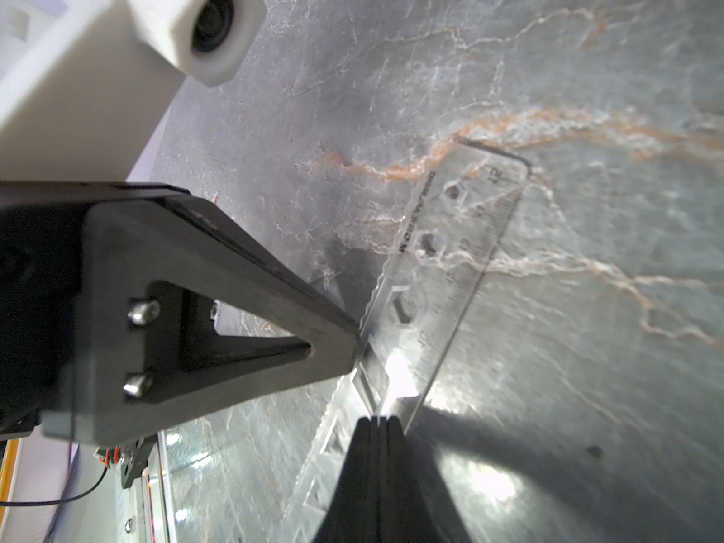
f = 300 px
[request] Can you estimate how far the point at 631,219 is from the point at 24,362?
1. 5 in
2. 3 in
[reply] 1. 5 in
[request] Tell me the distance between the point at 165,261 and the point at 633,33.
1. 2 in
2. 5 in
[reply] 2. 5 in
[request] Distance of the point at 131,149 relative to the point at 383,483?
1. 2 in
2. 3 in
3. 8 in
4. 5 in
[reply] 4. 5 in
